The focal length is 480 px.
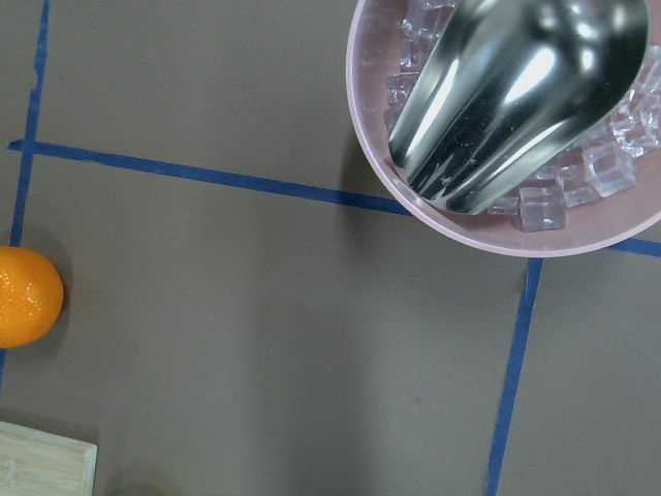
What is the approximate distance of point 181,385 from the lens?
382mm

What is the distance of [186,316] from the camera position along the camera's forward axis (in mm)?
378

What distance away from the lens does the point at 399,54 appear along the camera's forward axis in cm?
31.3

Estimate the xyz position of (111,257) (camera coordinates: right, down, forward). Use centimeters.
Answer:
(-17.6, 0.9, 38.3)

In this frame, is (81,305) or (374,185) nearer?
(374,185)

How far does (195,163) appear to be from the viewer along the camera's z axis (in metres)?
0.370

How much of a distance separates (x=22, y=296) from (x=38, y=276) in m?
0.019

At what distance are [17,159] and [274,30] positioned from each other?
0.770 ft

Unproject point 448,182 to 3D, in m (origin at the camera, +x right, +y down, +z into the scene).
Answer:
(0.072, -0.039, 0.290)

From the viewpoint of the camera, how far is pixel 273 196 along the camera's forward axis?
0.364 m

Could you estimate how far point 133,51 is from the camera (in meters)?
0.371

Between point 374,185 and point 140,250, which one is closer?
point 374,185

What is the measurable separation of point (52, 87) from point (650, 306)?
0.483m

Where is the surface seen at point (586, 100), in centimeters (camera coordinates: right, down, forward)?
(13.8, -7.8, 25.6)

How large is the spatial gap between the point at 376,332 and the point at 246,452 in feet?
0.467

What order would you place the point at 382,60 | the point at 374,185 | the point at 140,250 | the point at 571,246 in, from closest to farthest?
the point at 571,246, the point at 382,60, the point at 374,185, the point at 140,250

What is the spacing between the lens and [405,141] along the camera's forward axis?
285 millimetres

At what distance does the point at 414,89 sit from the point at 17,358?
1.253ft

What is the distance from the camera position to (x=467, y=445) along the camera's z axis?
1.170ft

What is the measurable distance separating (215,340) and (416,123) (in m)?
0.225

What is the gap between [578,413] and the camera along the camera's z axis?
1.134 ft

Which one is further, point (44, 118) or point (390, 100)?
point (44, 118)

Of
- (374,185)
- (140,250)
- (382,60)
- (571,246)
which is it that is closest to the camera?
(571,246)
